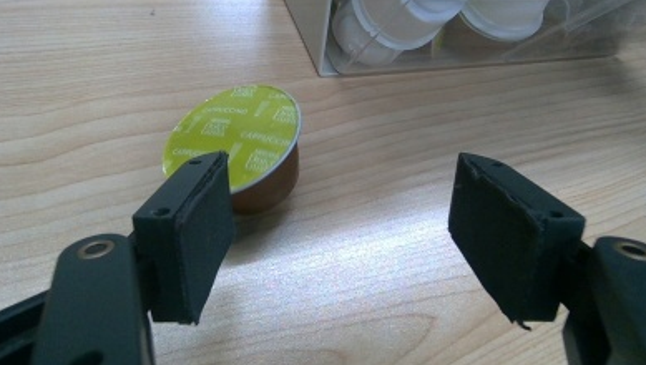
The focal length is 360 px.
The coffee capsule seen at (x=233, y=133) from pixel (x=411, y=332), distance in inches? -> roughly 3.9 inches
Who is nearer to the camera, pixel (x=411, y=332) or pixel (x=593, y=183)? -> pixel (x=411, y=332)
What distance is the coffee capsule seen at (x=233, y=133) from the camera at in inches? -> roughly 5.1 inches
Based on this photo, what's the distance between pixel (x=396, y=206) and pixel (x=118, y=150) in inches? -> roughly 5.0 inches
